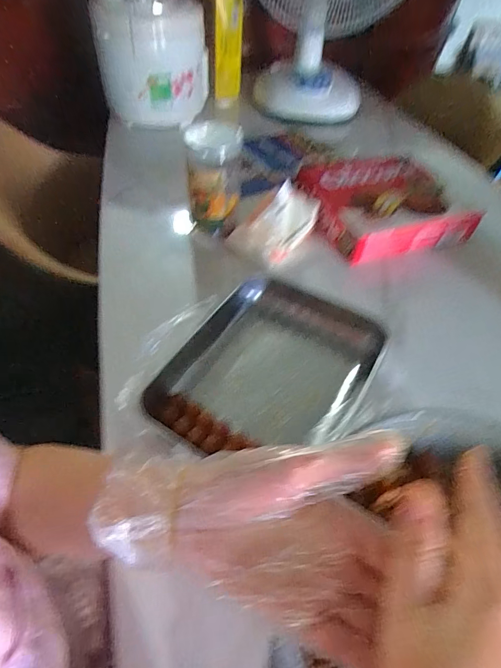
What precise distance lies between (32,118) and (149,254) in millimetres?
710

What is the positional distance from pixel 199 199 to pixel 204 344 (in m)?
0.259

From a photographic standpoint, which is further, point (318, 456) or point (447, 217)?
point (447, 217)

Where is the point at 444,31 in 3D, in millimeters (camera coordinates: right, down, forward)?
(707, -1105, 1409)

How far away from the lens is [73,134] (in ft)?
3.366

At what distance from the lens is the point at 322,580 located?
0.675ft

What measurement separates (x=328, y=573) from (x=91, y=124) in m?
1.104

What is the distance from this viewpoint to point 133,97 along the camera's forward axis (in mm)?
848

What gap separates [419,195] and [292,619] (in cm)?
64.2

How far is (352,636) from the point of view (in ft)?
0.667

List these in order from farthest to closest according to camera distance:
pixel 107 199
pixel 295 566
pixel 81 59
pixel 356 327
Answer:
pixel 81 59 → pixel 107 199 → pixel 356 327 → pixel 295 566

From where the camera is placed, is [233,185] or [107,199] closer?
[233,185]

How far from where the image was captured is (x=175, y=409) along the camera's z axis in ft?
1.331

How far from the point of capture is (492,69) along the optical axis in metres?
1.595

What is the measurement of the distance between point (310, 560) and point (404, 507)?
5.7cm

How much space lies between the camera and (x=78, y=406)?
0.745 m

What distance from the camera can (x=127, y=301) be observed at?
0.629 m

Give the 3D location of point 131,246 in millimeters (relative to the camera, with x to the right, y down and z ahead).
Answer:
(-200, -146, 641)

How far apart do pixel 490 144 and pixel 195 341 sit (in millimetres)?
891

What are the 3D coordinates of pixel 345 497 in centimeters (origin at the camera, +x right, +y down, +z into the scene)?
(5.4, 9.4, 22.4)

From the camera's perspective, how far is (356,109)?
39.00 inches

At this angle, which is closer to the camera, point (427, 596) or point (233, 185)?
point (427, 596)

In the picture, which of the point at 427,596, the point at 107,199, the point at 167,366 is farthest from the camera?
the point at 107,199
